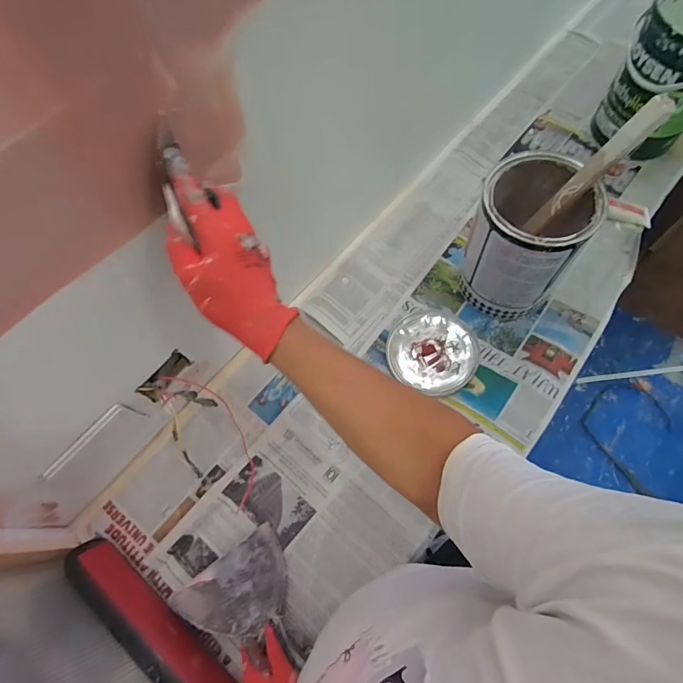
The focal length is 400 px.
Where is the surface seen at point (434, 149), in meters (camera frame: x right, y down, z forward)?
(0.207, -0.414, 0.893)

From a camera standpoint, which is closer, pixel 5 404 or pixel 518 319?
pixel 5 404

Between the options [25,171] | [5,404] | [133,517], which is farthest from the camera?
[133,517]

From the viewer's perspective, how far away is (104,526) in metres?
0.613

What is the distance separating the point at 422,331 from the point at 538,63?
2.510 ft

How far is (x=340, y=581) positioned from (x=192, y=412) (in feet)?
1.160

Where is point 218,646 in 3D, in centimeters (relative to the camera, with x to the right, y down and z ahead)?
(-16.7, 42.0, 53.1)

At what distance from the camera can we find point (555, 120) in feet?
2.831

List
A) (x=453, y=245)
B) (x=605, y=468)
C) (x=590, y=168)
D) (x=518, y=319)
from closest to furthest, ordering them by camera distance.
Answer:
(x=590, y=168) → (x=518, y=319) → (x=453, y=245) → (x=605, y=468)

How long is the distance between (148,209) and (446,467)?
375 mm

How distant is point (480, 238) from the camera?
1.930 ft

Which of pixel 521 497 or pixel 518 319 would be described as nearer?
pixel 521 497

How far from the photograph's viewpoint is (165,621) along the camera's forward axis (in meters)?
0.514

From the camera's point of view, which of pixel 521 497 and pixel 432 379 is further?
pixel 432 379

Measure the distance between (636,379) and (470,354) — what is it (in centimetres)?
132.6

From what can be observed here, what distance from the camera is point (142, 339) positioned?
531mm

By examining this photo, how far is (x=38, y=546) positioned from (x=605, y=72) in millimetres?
1456

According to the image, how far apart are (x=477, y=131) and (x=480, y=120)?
0.030m

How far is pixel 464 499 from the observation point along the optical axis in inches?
11.96

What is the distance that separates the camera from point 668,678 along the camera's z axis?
0.435 ft

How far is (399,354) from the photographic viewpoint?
684 millimetres

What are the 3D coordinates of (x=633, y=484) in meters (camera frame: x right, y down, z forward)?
(1.027, 0.502, 1.319)

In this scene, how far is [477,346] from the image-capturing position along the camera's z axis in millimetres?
679
